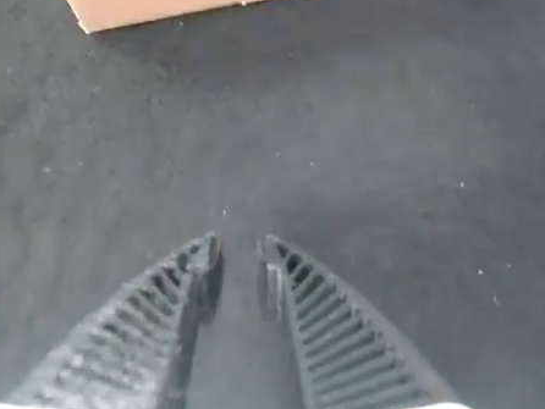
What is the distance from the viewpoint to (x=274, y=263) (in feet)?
0.402

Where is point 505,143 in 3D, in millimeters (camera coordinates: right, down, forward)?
(79, -21, 183)

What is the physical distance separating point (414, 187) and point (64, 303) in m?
0.116

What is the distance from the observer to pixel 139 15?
191 millimetres

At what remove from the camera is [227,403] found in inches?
6.46

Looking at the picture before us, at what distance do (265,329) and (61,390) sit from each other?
0.285ft

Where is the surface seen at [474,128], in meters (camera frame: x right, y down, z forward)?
(0.069, -0.026, 0.184)

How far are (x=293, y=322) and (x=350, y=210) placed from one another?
78 mm

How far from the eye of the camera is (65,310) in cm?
17.1

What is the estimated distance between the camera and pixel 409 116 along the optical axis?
0.609 feet

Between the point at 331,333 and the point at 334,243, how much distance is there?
2.94 inches

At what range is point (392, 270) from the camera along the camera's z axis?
0.568ft

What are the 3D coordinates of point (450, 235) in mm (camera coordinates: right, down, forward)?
(57, 10, 176)

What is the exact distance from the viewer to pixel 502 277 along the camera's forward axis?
17.2 centimetres

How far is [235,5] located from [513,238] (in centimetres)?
12.5

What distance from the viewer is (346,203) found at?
17.8 centimetres

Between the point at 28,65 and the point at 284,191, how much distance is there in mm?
98

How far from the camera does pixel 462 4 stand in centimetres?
19.5
